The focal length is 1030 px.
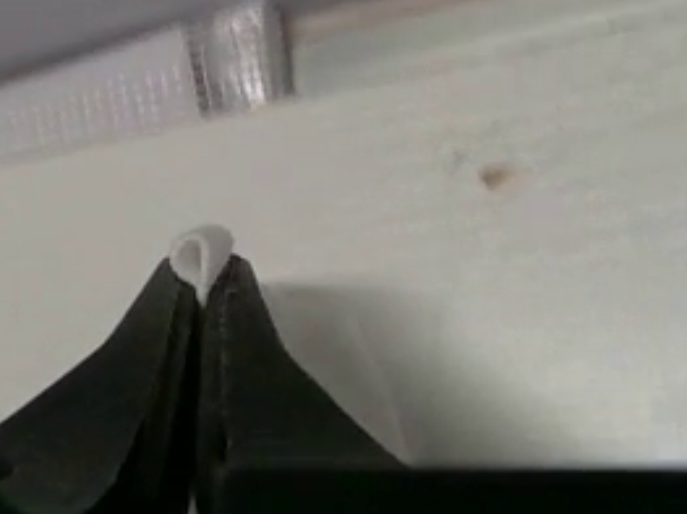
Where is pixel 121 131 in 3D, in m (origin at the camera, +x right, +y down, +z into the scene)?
(-0.045, -0.025, 0.203)

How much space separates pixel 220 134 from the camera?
18.8 cm

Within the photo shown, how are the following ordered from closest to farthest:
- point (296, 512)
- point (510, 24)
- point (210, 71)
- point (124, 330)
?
point (296, 512), point (124, 330), point (510, 24), point (210, 71)

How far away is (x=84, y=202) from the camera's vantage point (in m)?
0.197

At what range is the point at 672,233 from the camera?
0.151 metres

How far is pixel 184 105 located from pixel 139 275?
0.036 metres

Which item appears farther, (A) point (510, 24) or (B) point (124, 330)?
(A) point (510, 24)

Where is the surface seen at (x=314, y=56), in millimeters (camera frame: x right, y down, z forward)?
(-6, -38, 191)

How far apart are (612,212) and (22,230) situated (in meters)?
0.114

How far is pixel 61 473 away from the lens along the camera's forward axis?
0.242 ft

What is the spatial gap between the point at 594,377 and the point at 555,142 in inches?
1.44

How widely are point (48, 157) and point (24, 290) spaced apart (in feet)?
0.092

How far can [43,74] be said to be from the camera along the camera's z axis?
21.4 centimetres

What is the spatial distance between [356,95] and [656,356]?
0.066 metres

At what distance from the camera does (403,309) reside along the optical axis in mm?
164

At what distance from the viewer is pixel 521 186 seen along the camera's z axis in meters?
0.162

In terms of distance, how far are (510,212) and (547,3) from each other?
0.039 m

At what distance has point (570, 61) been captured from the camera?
0.538ft

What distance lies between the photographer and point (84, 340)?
7.40 inches

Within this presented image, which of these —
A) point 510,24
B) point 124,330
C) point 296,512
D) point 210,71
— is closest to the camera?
point 296,512

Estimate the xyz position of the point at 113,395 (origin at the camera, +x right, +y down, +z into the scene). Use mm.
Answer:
(-21, 13, 93)

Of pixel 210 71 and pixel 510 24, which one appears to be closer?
pixel 510 24
